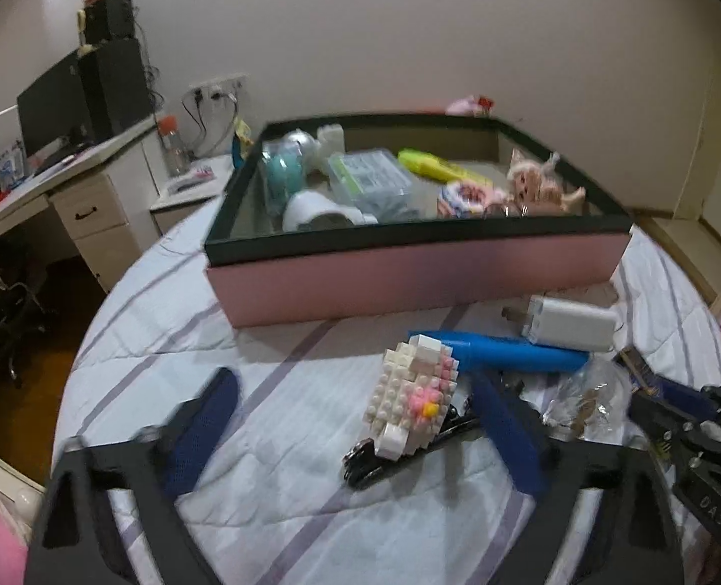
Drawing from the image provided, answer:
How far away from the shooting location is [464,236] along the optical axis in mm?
143

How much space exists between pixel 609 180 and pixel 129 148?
2.532m

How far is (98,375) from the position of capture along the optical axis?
5.29 inches

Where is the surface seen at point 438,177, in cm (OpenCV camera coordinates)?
(7.6, -11.0, 27.7)

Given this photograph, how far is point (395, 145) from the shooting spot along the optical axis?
12.37 inches

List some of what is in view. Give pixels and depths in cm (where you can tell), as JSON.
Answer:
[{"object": "white charger", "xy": [567, 322], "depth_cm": 12.8}, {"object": "pink storage box", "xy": [410, 274], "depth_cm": 15.5}, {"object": "teal roll", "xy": [282, 174], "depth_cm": 21.4}, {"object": "black hair clip", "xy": [400, 457]}, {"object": "blue tube", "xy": [515, 354], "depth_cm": 13.1}]

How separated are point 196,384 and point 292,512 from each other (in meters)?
0.081

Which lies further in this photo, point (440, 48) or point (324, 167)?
point (440, 48)

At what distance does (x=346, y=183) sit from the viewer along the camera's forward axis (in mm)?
214

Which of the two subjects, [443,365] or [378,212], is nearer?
[443,365]

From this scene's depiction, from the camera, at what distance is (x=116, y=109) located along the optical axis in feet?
2.131

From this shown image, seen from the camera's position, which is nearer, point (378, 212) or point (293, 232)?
point (293, 232)

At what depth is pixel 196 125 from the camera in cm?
100.7

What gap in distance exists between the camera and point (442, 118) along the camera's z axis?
30.4 centimetres

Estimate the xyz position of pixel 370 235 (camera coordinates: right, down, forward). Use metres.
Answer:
(0.005, -0.026, 0.138)

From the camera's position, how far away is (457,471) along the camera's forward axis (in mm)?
109

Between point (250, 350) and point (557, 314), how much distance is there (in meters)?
0.159

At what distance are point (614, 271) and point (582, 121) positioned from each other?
5.581 ft
